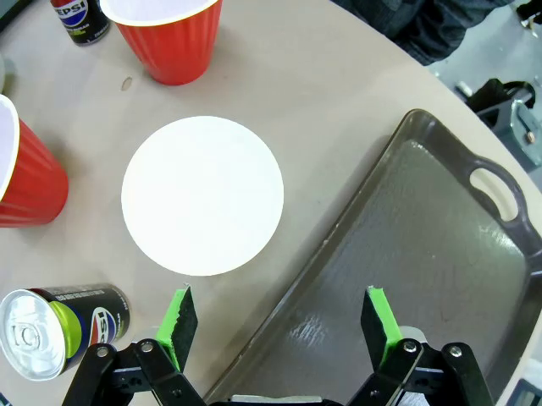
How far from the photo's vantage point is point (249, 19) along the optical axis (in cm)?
28.6

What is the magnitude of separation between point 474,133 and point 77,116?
430 mm

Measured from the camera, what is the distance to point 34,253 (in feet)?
0.725

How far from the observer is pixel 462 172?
0.926 feet

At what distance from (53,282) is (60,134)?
0.459 feet

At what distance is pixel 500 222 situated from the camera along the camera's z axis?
286 millimetres

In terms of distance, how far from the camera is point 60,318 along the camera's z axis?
12.4cm

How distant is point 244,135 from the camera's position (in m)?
0.211

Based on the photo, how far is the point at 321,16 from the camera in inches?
11.76

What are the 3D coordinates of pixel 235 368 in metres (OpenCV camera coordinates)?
(-0.030, 0.119, 0.209)

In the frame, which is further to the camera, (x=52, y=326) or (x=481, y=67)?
(x=481, y=67)

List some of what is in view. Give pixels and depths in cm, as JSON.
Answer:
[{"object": "bowl", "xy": [202, 195], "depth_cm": 20.4}, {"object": "tray", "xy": [440, 255], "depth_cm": 26.8}, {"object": "can", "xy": [59, 326], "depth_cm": 12.0}]

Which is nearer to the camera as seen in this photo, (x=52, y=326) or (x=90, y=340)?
(x=52, y=326)

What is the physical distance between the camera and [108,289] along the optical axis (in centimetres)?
21.7

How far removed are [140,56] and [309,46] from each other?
171mm

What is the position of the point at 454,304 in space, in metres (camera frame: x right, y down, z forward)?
(0.179, 0.095, 0.261)

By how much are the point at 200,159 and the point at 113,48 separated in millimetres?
187

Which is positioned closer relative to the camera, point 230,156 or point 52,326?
point 52,326
